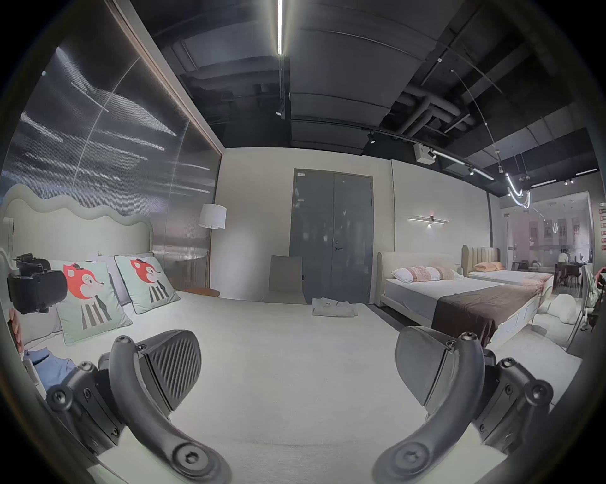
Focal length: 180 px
Query: Need the farther of point (323, 210) and point (155, 176) from the camera.
Result: Point (323, 210).
Query: From this vantage point, how far off is point (187, 131)? Use metres. No need to be exact.
Result: 1.7 metres.
Query: Taking depth into account, what's the distance between point (280, 138) and point (289, 90)? Use metres. No need to be exact.
Result: 1.4 metres.
Query: Say whether point (173, 208) is located less than 3 metres from the camera that shot this. Return a boolean.
Result: True
